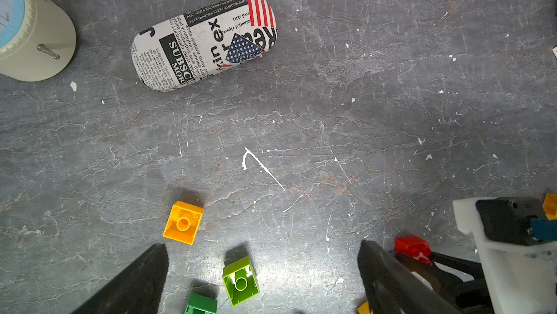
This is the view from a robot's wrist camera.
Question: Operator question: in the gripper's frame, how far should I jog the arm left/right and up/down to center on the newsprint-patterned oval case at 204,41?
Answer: left 6.2 cm; up 7.7 cm

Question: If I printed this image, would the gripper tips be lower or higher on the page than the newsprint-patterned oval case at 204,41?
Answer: lower

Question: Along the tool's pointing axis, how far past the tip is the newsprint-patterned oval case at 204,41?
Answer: 17.1 cm

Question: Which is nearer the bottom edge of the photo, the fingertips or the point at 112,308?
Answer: the point at 112,308

